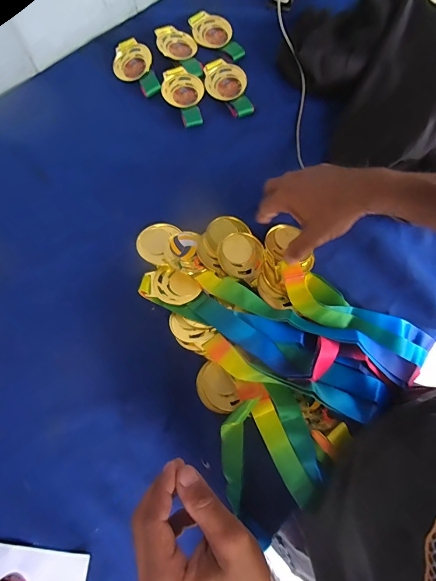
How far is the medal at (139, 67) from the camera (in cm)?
52.7
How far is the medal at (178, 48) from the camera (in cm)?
54.3
